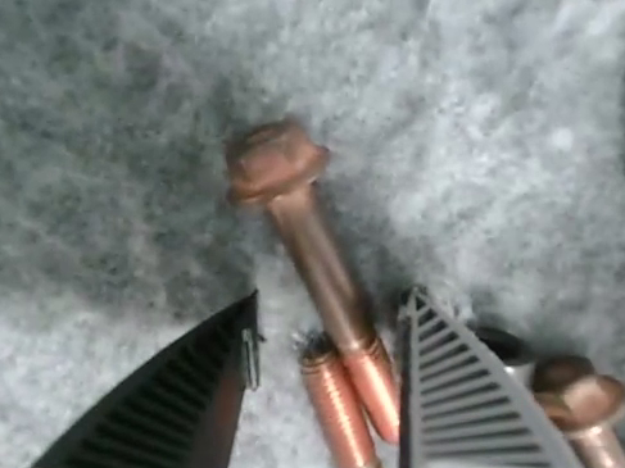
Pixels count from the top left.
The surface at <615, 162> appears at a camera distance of 12.0 centimeters.
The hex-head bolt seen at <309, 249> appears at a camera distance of 10.7 centimeters.
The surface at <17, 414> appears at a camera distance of 11.8 centimeters.
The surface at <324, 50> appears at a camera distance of 10.8 centimeters.
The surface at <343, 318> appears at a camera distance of 11.2 centimeters.
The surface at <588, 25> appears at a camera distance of 11.3 centimeters.
